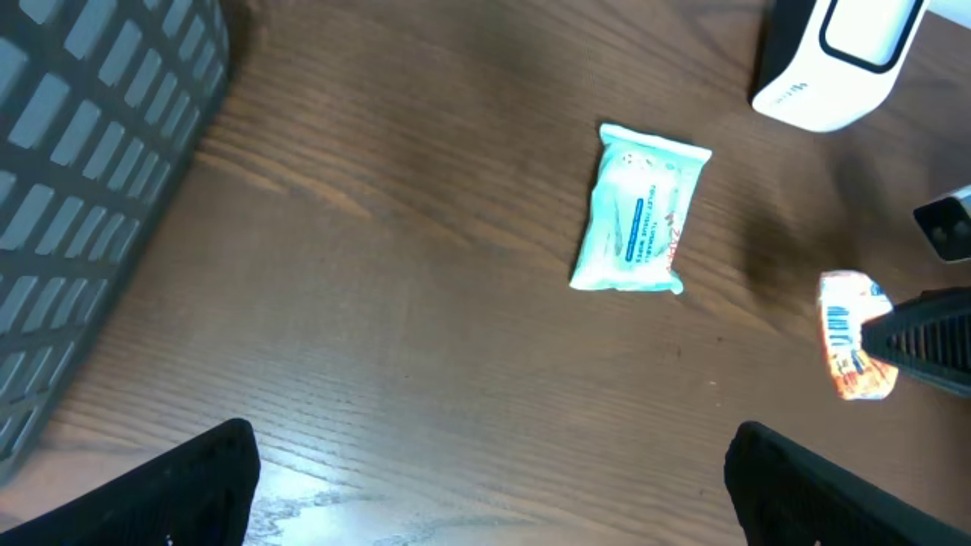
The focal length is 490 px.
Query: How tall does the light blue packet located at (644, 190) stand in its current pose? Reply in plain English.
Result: The light blue packet located at (644, 190) stands 3.7 centimetres high.
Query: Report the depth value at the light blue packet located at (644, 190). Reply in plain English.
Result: The estimated depth of the light blue packet located at (644, 190) from the camera is 36.2 centimetres.
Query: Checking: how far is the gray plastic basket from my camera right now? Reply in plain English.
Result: The distance between the lens and the gray plastic basket is 19.5 centimetres.
